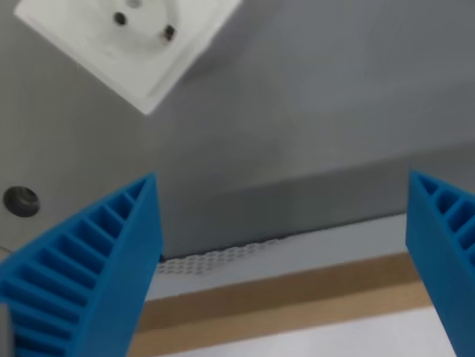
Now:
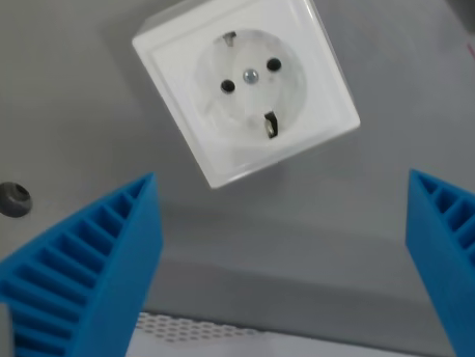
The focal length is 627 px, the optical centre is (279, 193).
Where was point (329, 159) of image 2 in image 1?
[262, 52]
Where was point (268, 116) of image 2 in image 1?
[166, 30]
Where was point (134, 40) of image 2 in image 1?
[16, 10]
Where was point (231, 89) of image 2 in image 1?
[124, 20]
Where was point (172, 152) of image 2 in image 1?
[125, 106]
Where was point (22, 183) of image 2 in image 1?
[21, 186]
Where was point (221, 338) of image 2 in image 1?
[245, 256]
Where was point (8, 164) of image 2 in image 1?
[3, 174]
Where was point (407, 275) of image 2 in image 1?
[389, 131]
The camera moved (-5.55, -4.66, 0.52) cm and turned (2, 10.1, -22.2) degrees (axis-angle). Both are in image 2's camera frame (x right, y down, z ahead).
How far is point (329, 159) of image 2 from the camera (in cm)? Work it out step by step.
Match in image 1: (262, 52)
Lens distortion: small
With the camera's turn undone = (262, 52) rotated by (-2, -10.1, 22.2) degrees = (204, 55)
Parallax in x = 204 − 329 = -125 px
Pixels from centre = 204 − 279 = -75 px
Depth = (focal length × move right − pixels from centre × move ahead) ÷ parallax = (627 × (-5.55) − (-75) × 0.52) ÷ (-125) = (-3479.85 − (-39)) ÷ (-125) = -3440.85 ÷ (-125) = 27.5 cm
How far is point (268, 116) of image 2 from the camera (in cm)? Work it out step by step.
Match in image 1: (166, 30)
Lens distortion: small
With the camera's turn undone = (166, 30) rotated by (-2, -10.1, 22.2) degrees = (121, -6)
Parallax in x = 121 − 268 = -147 px
Pixels from centre = 121 − 279 = -158 px
Depth = (focal length × move right − pixels from centre × move ahead) ÷ parallax = (627 × (-5.55) − (-158) × 0.52) ÷ (-147) = (-3479.85 − (-82.16)) ÷ (-147) = -3397.69 ÷ (-147) = 23.1 cm
